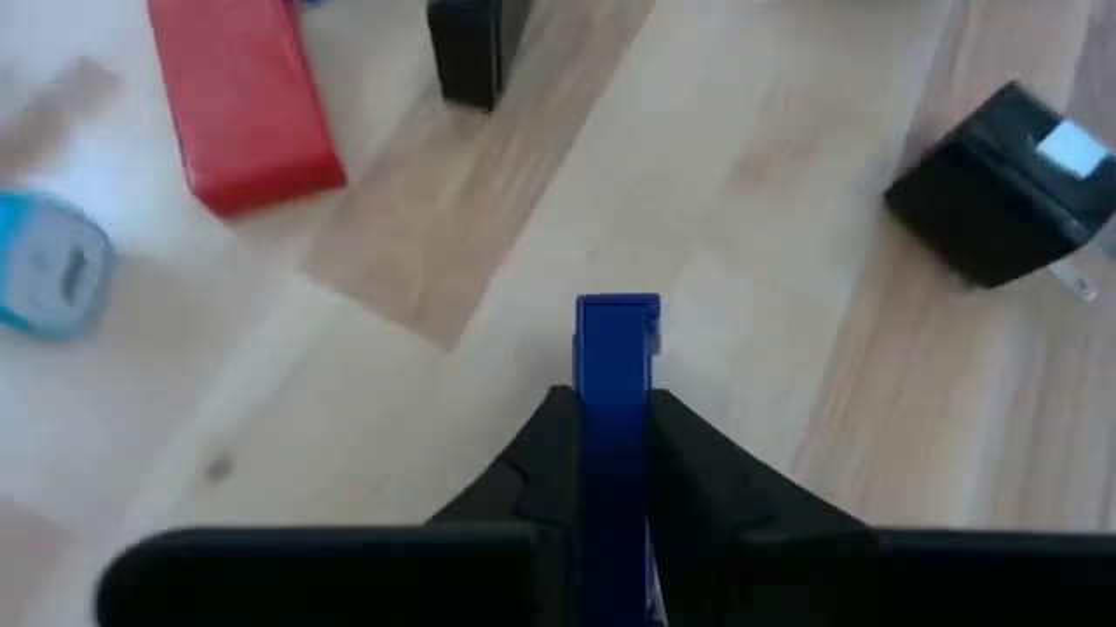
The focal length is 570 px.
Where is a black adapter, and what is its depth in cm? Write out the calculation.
Pixel: (1001, 175)
Opposite edges: (951, 131), (1072, 252)
Size in pixels = sqrt((1072 - 951)^2 + (252 - 131)^2) = 171 px
Physical size ≈ 3.9 cm
Depth = focal length * physical size / size in pixels = 570 * 3.9 / 171 = 13.0 cm
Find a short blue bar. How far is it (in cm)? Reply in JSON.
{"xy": [614, 377], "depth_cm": 10.4}
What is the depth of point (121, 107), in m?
0.156
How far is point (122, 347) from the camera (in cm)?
13.6
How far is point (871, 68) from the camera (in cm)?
17.8
